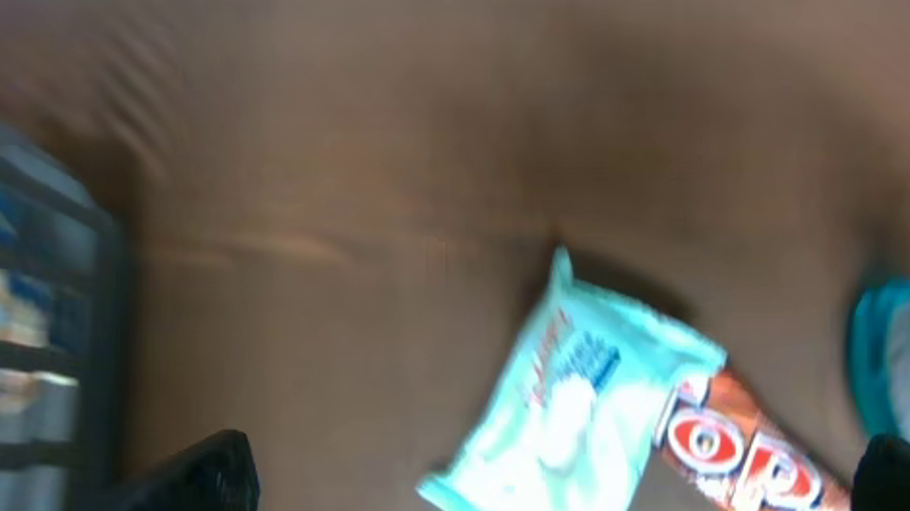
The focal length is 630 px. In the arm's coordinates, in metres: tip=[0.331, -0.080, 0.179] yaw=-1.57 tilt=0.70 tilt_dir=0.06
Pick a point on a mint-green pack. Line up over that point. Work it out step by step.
Mint-green pack: pixel (535, 486)
Spot straight below the gripper: (567, 426)
Offset right in the image ≈ -0.013 m
Offset up in the image ≈ -0.025 m
Image right, in the arm's axes = (cos(yaw), sin(yaw)) = (cos(-1.57), sin(-1.57)) = (0.001, -1.000)
Image up, in the arm's axes = (-sin(yaw), cos(yaw)) = (1.000, 0.001)
Move = offset right × image right + offset up × image up = -0.013 × (0.001, -1.000) + (-0.025) × (1.000, 0.001) = (-0.025, 0.013) m
New position = tip + move = (0.331, -0.080) + (-0.025, 0.013) = (0.306, -0.067) m
Distance to move = √((-0.025)² + 0.013²) = 0.028 m
Lined up already (within 0.02 m)? 0.028 ≥ 0.02, so no
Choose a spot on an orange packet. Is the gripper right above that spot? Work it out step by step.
Orange packet: pixel (721, 442)
Spot straight below the gripper: (567, 426)
Offset right in the image ≈ 0.064 m
Offset up in the image ≈ -0.006 m
Image right, in the arm's axes = (cos(yaw), sin(yaw)) = (cos(-1.57), sin(-1.57)) = (0.001, -1.000)
Image up, in the arm's axes = (-sin(yaw), cos(yaw)) = (1.000, 0.001)
Move = offset right × image right + offset up × image up = 0.064 × (0.001, -1.000) + (-0.006) × (1.000, 0.001) = (-0.006, -0.064) m
New position = tip + move = (0.331, -0.080) + (-0.006, -0.064) = (0.325, -0.144) m
Distance to move = √((-0.006)² + (-0.064)²) = 0.064 m
Lined up (within 0.02 m)? 0.064 ≥ 0.02, so no
